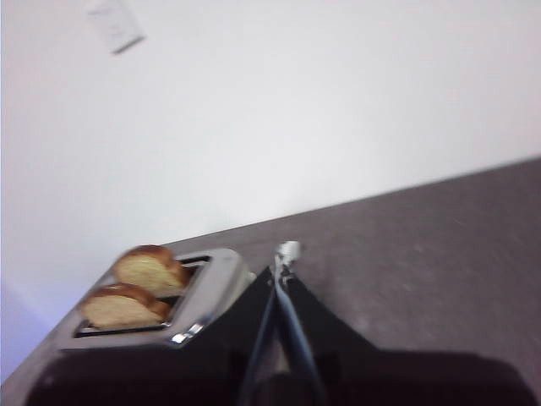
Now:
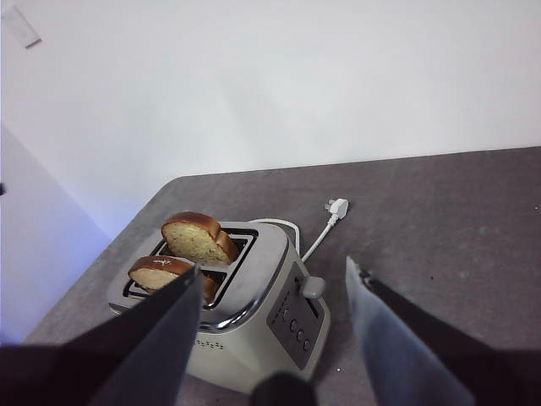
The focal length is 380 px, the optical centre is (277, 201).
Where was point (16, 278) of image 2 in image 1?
out of view
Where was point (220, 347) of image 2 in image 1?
hidden
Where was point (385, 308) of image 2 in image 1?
on the gripper
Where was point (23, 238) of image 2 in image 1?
out of view
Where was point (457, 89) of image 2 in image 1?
[377, 136]
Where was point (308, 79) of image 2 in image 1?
[252, 139]
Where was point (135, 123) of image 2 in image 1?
[87, 198]
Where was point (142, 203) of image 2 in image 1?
[92, 286]
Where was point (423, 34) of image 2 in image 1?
[342, 93]
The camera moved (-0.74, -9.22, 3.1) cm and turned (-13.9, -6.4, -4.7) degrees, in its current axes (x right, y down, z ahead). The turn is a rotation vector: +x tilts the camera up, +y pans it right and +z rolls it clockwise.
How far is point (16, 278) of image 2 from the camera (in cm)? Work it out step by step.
Match in image 1: out of view, so can't triangulate
Depth by eye ≈ 145.9 cm
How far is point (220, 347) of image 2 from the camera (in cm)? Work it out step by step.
Match in image 1: hidden, so can't triangulate
Depth by eye ≈ 40.8 cm
